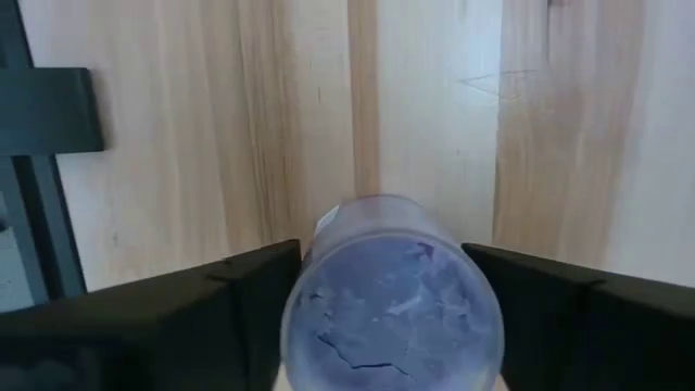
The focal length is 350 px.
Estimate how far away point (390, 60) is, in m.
0.10
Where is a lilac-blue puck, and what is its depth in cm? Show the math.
Position in the image: (392, 299)
Edge pixels: (291, 292), (493, 292)
Span in the image = 493 - 291 = 202 px
Real span ≈ 4.5 cm
Distance = focal length × real span / span in the image = 350 × 4.5 / 202 = 7.8 cm
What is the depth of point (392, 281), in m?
0.08
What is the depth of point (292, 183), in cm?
11.2
